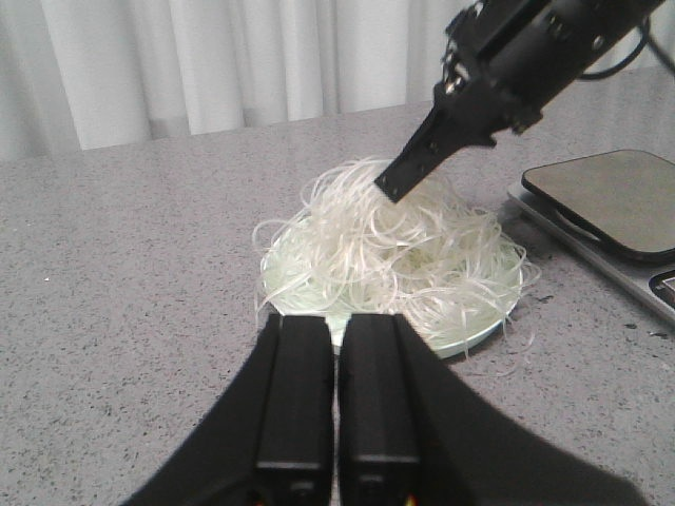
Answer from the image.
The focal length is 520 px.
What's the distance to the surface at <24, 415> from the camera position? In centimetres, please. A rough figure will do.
The depth is 30 cm.
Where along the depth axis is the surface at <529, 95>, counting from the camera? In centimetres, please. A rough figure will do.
Looks like 28 cm.
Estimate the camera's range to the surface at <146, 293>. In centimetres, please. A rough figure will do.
I'd estimate 39 cm.
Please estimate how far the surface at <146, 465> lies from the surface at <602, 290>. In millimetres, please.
The distance is about 313 mm.
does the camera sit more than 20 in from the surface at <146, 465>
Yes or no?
no
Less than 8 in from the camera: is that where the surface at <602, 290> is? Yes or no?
no
